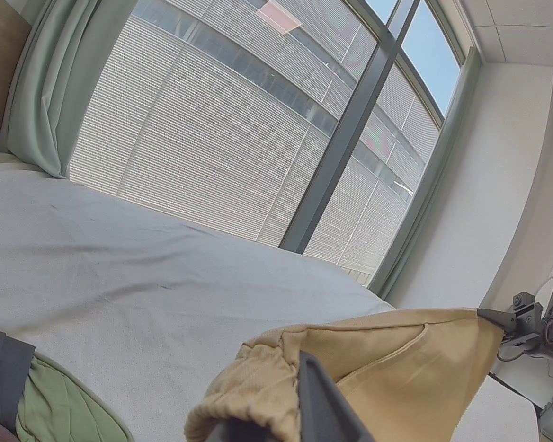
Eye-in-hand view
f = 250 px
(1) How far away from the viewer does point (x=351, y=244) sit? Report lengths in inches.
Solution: 72.6 in.
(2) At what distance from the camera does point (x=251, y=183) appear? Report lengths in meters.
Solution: 1.364 m.
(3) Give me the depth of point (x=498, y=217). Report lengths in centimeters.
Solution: 153.4 cm.
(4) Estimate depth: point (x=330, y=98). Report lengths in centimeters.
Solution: 145.5 cm.
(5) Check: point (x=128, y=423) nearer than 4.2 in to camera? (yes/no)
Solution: No.
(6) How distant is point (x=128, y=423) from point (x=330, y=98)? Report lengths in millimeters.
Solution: 1690 mm.
